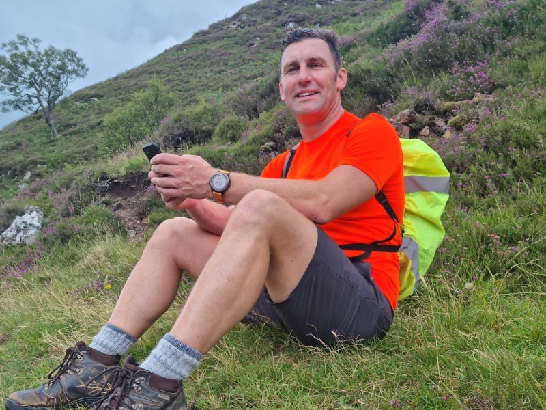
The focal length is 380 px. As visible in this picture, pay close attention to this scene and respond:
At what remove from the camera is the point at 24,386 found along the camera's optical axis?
104 inches

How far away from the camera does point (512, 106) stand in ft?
13.8

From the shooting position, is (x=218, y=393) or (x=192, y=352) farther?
(x=218, y=393)

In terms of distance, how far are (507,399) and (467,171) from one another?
2.90m

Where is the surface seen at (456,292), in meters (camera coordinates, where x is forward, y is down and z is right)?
(2.46, 0.56, 1.19)

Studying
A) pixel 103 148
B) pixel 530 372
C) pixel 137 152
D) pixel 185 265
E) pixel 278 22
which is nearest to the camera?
pixel 530 372

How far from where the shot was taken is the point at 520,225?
2.85m

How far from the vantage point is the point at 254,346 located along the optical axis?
238cm

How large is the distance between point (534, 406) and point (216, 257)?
1.36m

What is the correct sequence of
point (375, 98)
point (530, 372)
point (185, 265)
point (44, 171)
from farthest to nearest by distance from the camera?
point (44, 171) > point (375, 98) > point (185, 265) > point (530, 372)

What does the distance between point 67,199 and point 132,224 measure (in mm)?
2357

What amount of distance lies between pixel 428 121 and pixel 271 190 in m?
3.73

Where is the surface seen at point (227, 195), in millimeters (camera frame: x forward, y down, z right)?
(2189, -53, -261)

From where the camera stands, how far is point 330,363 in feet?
6.40

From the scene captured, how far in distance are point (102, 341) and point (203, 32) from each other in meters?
39.5

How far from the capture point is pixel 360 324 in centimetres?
206

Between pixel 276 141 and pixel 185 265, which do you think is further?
pixel 276 141

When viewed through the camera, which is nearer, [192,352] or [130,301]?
[192,352]

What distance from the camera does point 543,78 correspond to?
4.60 meters

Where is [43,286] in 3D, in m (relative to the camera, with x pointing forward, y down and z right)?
(5.23, 1.12, -3.15)

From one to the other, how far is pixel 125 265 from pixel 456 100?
4.96 metres

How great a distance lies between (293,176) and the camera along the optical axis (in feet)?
8.91

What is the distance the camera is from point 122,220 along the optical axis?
693cm
